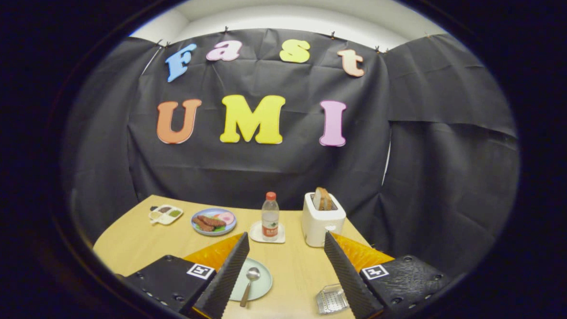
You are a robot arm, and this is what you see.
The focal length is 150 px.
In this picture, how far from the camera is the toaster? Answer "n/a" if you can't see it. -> The camera is 433 millimetres from the toaster.
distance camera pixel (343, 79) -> That's 793 millimetres.
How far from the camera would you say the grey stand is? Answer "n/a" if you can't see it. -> n/a
